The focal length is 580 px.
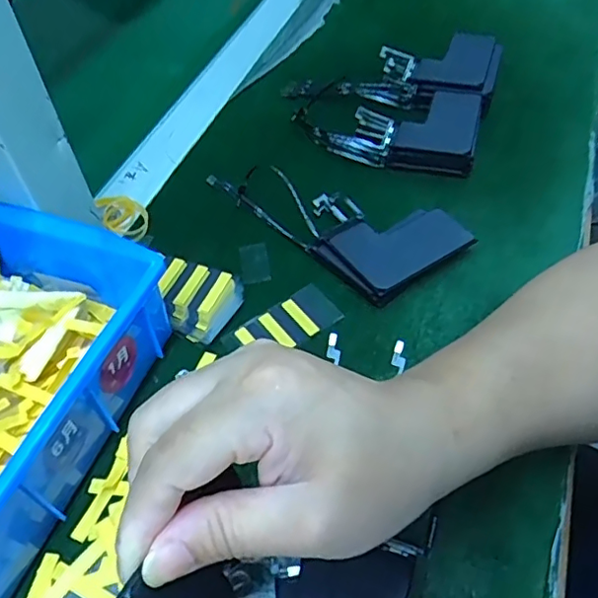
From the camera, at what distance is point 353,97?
47.9 cm

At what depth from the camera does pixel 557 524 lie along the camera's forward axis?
26.2cm

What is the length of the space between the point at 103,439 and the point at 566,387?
222 mm

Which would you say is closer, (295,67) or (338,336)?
(338,336)

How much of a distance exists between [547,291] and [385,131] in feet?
0.70

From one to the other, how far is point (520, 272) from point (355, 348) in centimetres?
12.2

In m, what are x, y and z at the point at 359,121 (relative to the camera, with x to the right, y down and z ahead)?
(0.046, -0.136, 0.439)

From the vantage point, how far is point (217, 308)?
33.9 centimetres

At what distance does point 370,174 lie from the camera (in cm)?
43.1

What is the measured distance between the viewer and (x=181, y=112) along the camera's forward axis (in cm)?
49.5

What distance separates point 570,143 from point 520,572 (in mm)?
339

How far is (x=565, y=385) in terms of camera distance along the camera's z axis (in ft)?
0.74

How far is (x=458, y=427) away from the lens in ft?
0.65

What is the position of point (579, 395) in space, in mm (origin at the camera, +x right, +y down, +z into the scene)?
(113, 39, 231)

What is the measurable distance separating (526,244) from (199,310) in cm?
21.4

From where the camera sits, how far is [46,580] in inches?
10.24

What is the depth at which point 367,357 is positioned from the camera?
0.32 m

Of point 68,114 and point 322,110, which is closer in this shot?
point 322,110

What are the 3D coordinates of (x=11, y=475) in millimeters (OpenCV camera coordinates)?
(-114, 70, 230)

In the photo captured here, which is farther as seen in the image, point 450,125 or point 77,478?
point 450,125

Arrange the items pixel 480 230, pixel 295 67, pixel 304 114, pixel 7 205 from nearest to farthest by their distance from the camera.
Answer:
pixel 7 205 → pixel 480 230 → pixel 304 114 → pixel 295 67

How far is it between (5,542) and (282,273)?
0.20m

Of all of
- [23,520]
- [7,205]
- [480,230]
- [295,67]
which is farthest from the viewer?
[295,67]
